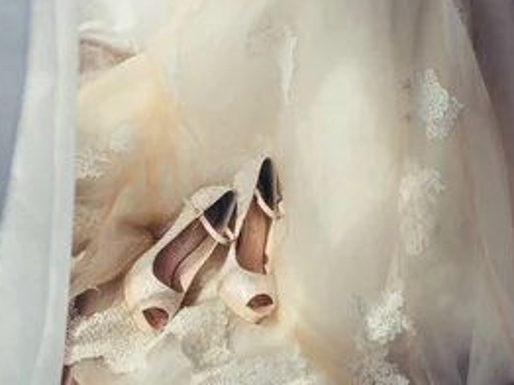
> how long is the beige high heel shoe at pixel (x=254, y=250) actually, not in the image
0.26 m
